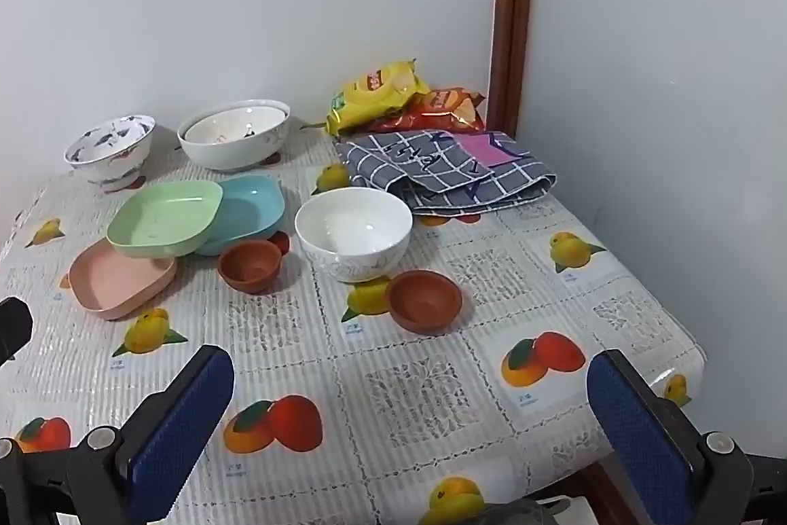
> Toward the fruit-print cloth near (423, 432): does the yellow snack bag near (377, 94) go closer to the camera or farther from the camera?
Closer
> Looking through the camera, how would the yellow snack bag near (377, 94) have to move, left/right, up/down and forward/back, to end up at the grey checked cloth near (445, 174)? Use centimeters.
10.3 cm right, 14.9 cm down, 9.6 cm back
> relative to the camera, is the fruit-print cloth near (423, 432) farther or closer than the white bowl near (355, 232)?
Closer
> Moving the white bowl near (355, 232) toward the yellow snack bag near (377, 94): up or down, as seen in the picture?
Up
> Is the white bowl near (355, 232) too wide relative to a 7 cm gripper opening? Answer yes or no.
Yes
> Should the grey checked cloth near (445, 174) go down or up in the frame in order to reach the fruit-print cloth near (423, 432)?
Down
